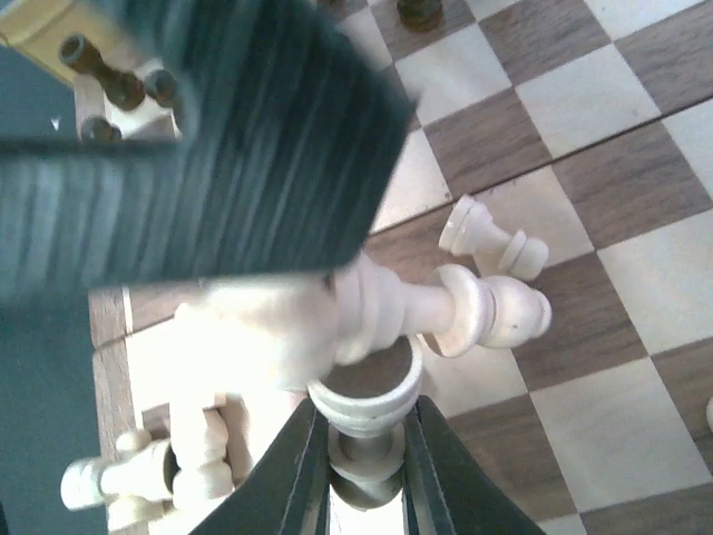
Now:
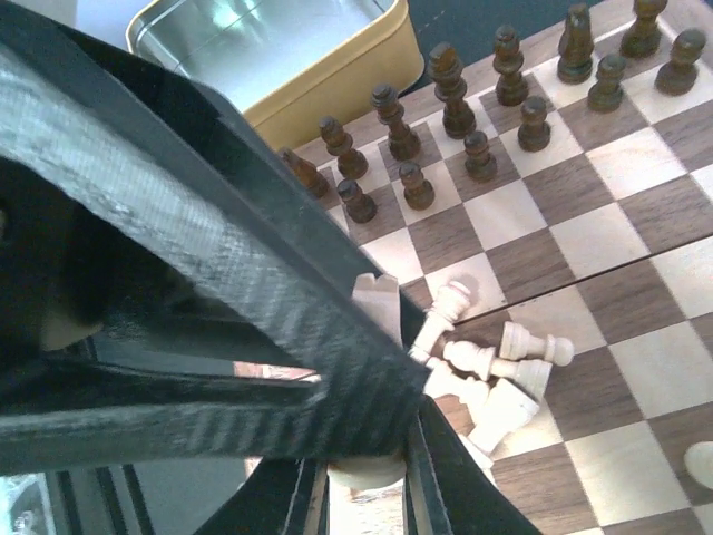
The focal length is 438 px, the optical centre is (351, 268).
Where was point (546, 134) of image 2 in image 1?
out of view
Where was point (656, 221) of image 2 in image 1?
[672, 66]
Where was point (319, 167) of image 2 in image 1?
hidden
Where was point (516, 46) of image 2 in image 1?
out of view
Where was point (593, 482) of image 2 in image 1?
[569, 449]
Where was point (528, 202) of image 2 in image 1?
[486, 54]
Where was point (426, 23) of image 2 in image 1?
out of view
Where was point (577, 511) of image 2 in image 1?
[547, 490]
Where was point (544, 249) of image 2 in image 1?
[506, 118]
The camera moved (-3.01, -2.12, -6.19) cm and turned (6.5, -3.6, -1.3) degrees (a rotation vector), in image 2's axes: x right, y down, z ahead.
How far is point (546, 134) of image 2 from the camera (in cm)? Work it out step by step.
Match in image 1: out of view, so can't triangulate
Depth by eye ≈ 21.1 cm
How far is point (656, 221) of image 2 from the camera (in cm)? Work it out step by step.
Match in image 1: (672, 66)
Lens distortion: small
Without the rotation = (672, 66) rotated by (-6.5, 3.6, 1.3) degrees = (705, 123)
Parallax in y = 123 − 221 = -98 px
Pixels from centre = 123 − 268 = -145 px
Depth = (focal length × move down − pixels from centre × move ahead) ÷ parallax = (438 × (-2.12) − (-145) × (-6.19)) ÷ (-98) = (-928.56 − 897.55) ÷ (-98) = -1826.11 ÷ (-98) = 18.6 cm
